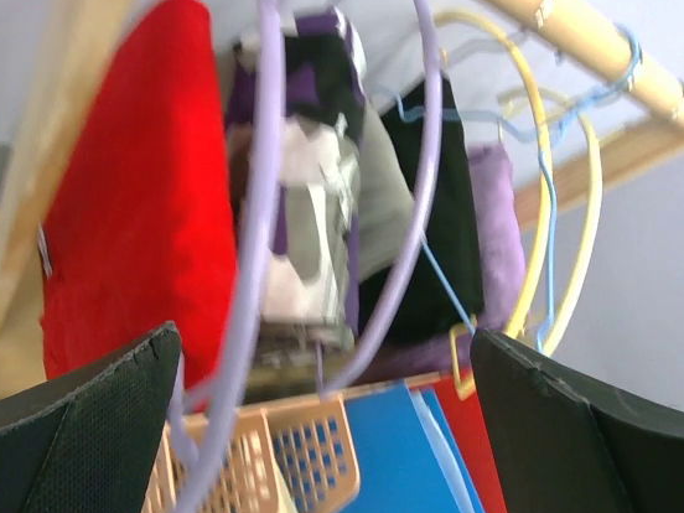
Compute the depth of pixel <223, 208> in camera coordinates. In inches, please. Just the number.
11.8

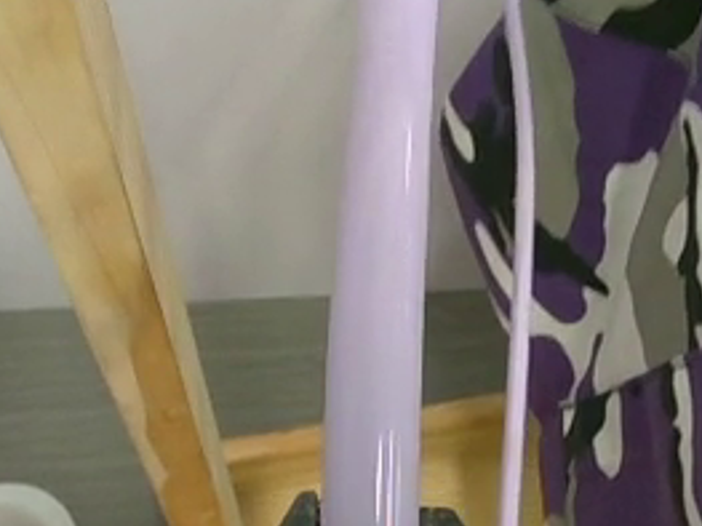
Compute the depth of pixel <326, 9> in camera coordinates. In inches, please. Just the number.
20.5

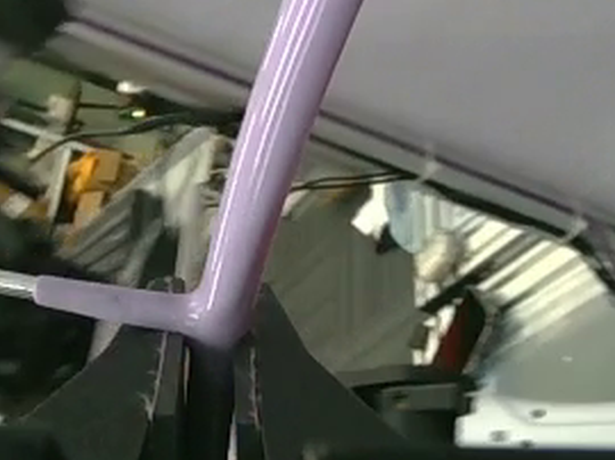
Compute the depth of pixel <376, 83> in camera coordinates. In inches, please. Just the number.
26.1

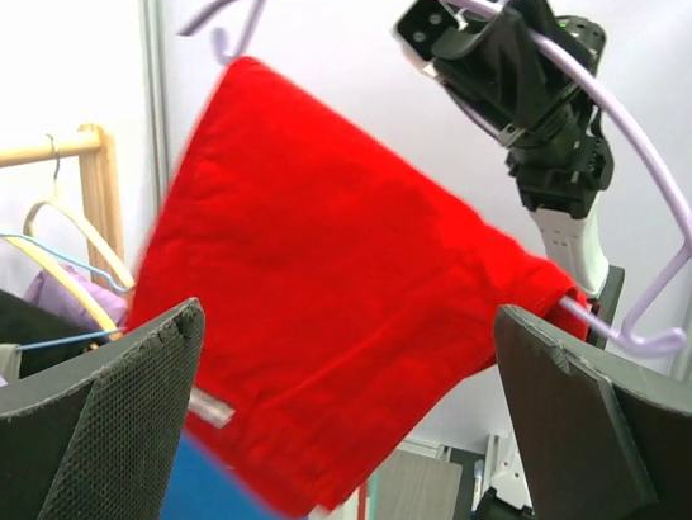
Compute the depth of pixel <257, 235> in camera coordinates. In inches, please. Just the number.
13.1

